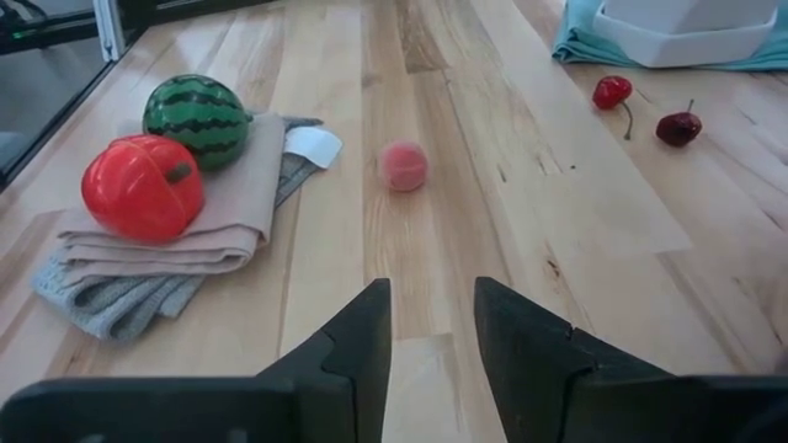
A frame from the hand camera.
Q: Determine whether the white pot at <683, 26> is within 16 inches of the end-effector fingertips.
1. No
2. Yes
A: 2
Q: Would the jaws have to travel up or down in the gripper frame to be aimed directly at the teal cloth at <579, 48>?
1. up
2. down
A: 1
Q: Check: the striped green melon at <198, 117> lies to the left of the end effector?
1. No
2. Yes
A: 2
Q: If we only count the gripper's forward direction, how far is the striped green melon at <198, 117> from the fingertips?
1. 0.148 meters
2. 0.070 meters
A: 1
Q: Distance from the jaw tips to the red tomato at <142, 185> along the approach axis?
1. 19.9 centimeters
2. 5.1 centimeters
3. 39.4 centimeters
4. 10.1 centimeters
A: 4
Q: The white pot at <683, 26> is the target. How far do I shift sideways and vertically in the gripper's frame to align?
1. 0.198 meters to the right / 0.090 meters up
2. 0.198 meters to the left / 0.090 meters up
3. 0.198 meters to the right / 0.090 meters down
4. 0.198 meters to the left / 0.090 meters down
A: 1
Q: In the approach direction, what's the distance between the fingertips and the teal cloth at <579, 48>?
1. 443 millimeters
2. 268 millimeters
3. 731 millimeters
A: 2
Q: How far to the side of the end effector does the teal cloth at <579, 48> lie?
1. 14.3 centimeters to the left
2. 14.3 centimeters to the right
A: 2
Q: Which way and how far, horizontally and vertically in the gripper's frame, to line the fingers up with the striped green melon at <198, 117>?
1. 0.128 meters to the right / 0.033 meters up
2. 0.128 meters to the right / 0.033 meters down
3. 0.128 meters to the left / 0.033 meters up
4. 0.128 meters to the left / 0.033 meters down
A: 3
